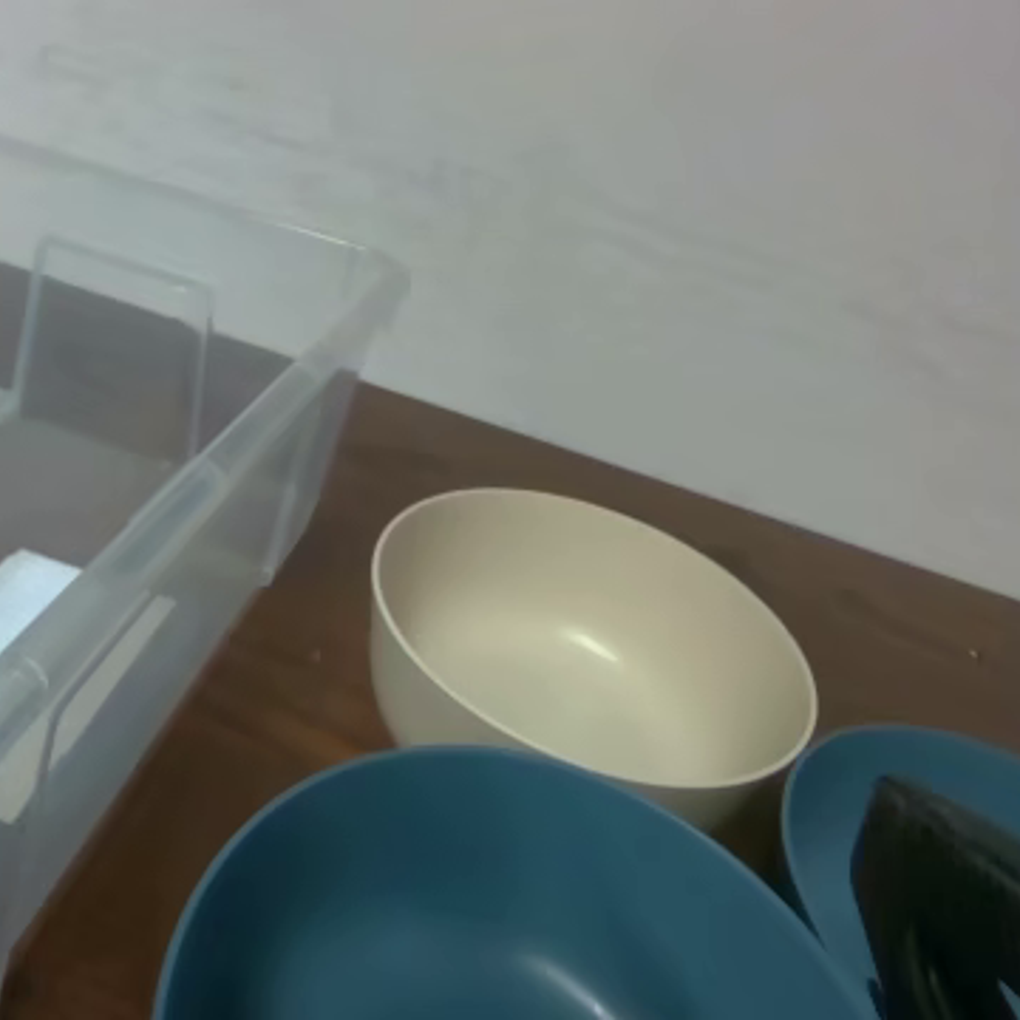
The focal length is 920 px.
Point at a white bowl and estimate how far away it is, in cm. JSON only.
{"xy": [576, 647], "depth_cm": 41.5}
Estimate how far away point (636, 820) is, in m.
0.26
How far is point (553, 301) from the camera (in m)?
0.58
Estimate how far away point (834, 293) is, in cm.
53.4
